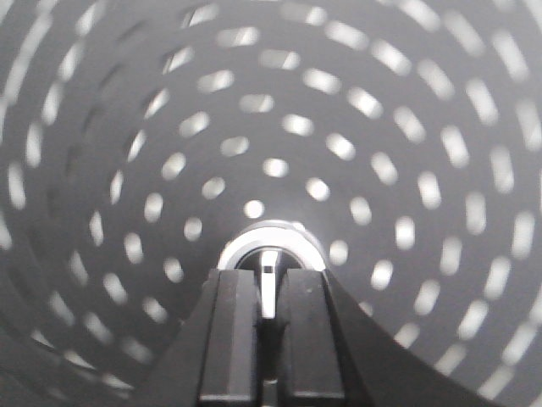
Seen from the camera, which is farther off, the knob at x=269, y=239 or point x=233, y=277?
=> The knob at x=269, y=239
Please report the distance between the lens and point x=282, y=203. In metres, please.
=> ~0.150 m
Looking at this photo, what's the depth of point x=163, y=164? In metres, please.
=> ~0.150 m
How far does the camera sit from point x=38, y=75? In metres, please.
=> ~0.146 m
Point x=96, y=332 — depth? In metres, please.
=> ~0.159 m
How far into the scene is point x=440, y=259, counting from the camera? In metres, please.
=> ~0.145 m
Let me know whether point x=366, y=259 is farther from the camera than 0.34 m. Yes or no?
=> No
